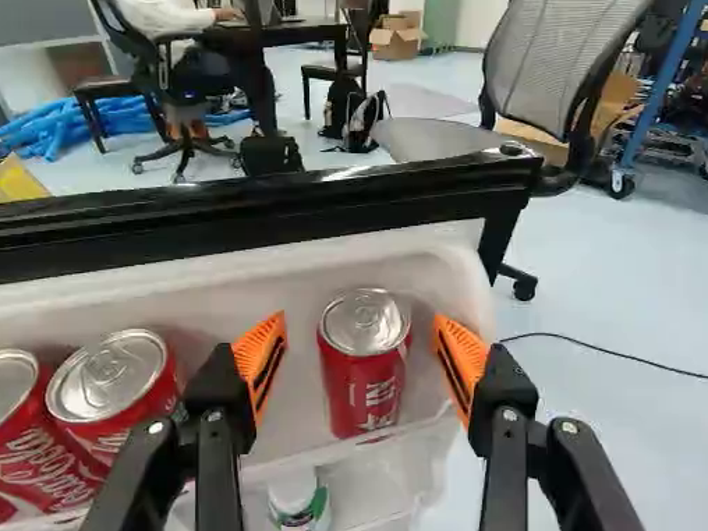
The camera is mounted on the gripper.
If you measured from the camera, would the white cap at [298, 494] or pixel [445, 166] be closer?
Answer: Pixel [445, 166]
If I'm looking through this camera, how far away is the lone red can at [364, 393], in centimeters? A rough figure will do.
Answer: 20 cm
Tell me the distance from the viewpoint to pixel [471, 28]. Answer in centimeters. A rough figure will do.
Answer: 584 cm
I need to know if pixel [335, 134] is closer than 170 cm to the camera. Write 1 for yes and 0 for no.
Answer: 0
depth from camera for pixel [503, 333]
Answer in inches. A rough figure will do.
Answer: 44 in
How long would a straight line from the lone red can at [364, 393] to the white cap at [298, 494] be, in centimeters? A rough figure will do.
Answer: 15 cm
